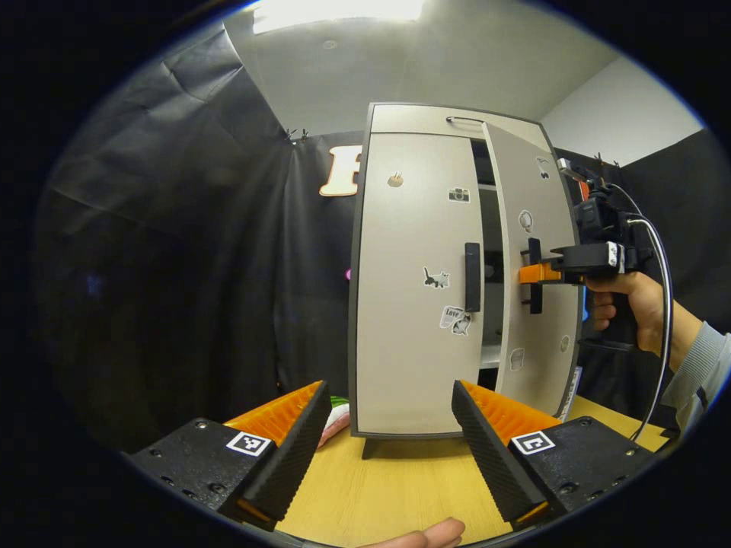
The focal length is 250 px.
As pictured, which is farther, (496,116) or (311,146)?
(311,146)

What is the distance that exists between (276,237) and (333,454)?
2.839 feet

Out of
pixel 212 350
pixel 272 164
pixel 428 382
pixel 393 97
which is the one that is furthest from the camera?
pixel 393 97

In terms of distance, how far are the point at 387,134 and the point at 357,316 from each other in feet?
1.57

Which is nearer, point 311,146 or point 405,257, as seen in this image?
point 405,257

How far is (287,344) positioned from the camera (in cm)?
90.2

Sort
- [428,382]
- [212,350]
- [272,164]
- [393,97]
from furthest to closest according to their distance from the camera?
1. [393,97]
2. [272,164]
3. [212,350]
4. [428,382]

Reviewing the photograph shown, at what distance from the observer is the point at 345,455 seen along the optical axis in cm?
45.1

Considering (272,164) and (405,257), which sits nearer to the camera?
(405,257)

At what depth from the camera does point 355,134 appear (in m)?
0.97

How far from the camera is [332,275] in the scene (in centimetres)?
90.7

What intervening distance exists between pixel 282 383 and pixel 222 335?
0.44 metres

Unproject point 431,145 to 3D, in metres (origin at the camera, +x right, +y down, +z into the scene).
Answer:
(0.144, -0.340, 0.477)

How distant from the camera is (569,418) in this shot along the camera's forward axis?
408mm

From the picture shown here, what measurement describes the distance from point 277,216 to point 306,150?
0.41 m

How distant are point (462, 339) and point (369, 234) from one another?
29.0cm

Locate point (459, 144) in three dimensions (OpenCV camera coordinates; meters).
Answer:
(0.213, -0.350, 0.470)

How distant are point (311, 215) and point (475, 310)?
0.76 meters

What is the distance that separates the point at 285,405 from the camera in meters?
0.11

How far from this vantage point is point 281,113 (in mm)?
1509

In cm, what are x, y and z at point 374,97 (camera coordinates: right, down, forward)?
(2.1, -167.1, 151.4)

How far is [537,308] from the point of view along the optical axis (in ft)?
0.84

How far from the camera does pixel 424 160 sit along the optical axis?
1.550ft
